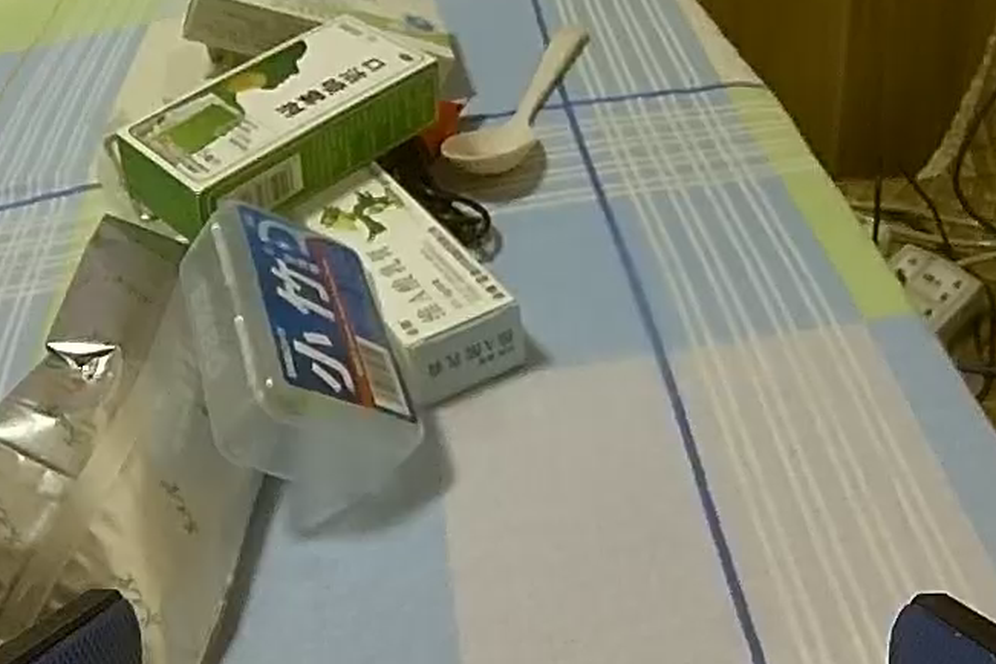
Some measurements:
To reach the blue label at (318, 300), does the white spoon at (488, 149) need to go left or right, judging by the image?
left
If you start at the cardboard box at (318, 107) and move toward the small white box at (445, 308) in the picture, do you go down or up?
down
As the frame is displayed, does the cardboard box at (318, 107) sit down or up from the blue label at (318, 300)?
up
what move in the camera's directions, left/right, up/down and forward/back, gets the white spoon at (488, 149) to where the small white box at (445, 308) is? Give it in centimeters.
1.1 to the left, 6.7 down, 10.6 back
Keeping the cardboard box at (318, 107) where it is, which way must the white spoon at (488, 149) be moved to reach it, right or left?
left
